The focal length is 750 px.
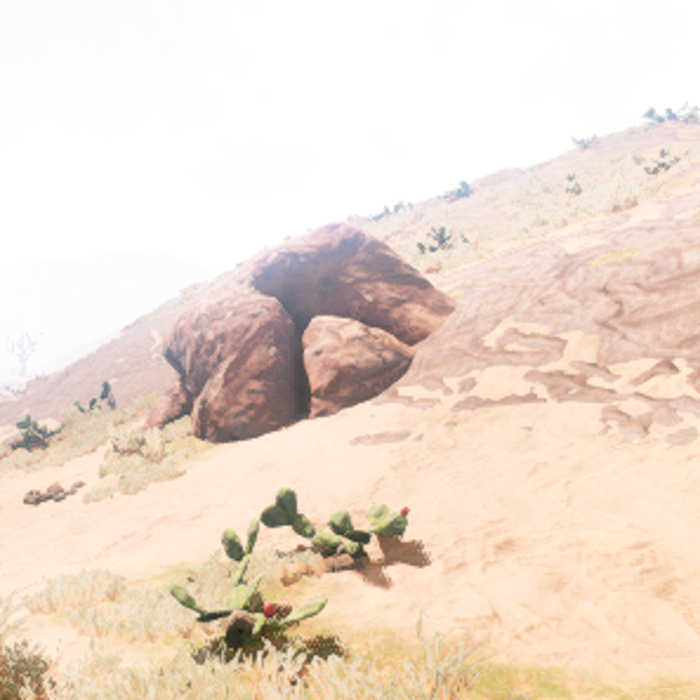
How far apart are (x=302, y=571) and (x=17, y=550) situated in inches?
101

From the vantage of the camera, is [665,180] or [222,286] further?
[665,180]

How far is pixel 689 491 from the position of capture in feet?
16.6

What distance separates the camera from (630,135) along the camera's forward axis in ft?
69.1

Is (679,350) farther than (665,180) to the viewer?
No

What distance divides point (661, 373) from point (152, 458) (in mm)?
5114

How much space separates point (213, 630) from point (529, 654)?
137 cm

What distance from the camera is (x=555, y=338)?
328 inches

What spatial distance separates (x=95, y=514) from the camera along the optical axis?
6.41 metres

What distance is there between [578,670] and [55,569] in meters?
3.27

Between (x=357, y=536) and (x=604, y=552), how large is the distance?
1274 mm

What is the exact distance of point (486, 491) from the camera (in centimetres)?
549

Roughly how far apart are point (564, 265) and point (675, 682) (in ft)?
25.3

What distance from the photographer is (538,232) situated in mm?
12935

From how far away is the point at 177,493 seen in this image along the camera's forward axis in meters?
6.78

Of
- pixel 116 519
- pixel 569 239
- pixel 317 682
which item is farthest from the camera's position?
pixel 569 239

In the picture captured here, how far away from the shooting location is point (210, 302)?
9.67m

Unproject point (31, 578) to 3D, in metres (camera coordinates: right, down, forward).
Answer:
(-2.06, 1.49, 4.53)

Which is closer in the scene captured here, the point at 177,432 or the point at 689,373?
the point at 689,373

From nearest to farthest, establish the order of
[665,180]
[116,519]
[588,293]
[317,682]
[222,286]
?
[317,682]
[116,519]
[588,293]
[222,286]
[665,180]

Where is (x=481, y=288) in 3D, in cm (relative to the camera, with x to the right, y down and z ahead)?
(164, -79, 1065)

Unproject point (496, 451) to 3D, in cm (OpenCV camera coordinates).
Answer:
(110, 83, 633)

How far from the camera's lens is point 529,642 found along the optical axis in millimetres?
3251
